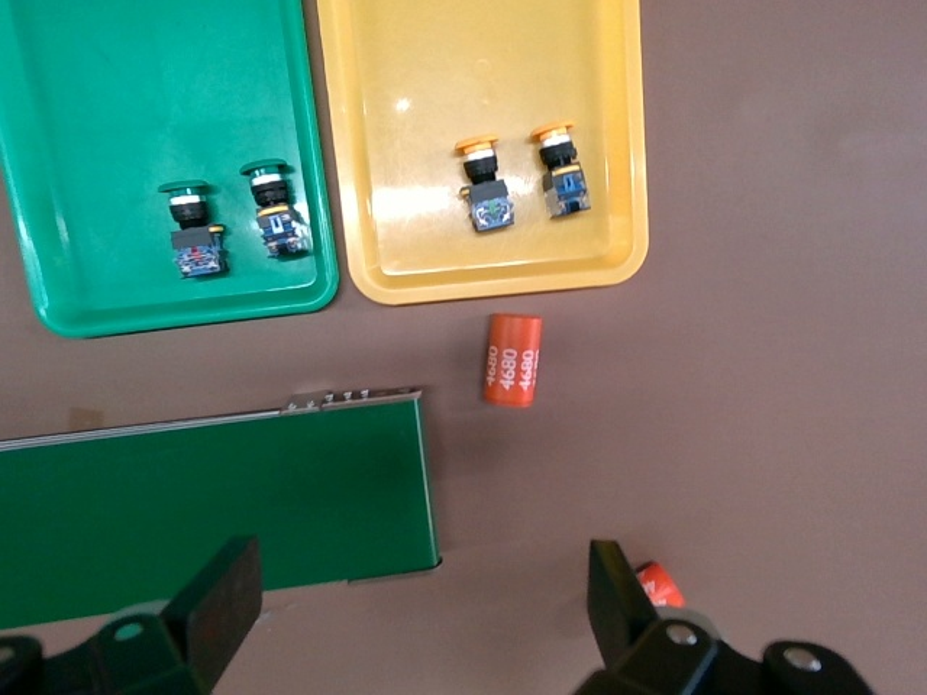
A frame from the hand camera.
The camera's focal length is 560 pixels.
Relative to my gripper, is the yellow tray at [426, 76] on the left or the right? Left
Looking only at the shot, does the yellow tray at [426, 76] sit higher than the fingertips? Yes
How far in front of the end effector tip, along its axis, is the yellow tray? 356 mm
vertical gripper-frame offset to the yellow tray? Up by 260 mm
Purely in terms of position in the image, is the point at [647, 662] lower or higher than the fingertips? Lower
